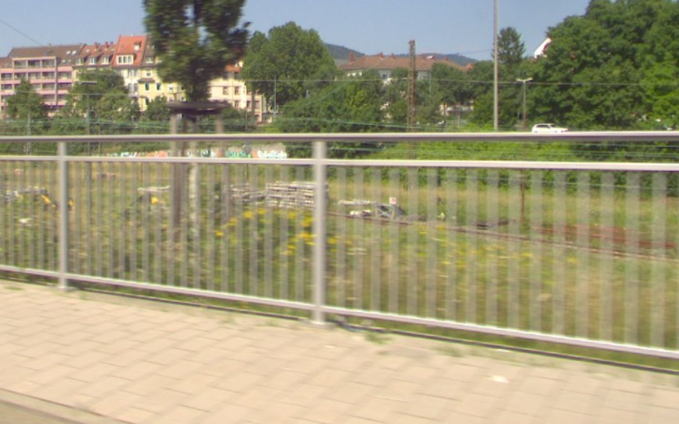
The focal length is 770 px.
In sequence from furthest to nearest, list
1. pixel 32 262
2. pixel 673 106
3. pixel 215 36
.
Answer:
pixel 673 106
pixel 215 36
pixel 32 262

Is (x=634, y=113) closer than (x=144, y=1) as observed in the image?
No

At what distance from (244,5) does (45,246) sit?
3.48m

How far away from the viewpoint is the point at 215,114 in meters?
8.36

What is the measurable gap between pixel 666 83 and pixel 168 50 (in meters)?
79.8

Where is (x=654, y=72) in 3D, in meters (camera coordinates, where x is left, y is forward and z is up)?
(-31.09, 85.10, 13.86)

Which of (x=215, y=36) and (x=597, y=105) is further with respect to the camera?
(x=597, y=105)

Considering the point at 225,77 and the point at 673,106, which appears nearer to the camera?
the point at 225,77

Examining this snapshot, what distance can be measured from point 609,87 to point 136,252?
8267 cm

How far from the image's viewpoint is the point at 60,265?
6714mm

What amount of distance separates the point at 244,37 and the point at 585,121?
7987 cm

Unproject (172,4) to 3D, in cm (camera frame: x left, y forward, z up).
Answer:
(177, 790, 211)

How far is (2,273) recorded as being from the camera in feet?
24.2

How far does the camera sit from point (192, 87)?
8212 mm

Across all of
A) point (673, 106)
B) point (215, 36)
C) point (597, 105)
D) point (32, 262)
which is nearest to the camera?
point (32, 262)

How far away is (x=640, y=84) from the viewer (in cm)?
8350

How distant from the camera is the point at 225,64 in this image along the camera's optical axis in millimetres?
8119

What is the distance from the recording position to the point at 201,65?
28.1 feet

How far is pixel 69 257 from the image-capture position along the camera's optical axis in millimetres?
6514

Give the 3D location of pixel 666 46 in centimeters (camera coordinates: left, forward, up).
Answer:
(-3184, 8366, 1616)

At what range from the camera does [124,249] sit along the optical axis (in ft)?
25.1

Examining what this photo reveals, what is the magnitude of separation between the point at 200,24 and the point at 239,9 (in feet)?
1.54

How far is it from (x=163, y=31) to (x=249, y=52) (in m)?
0.97
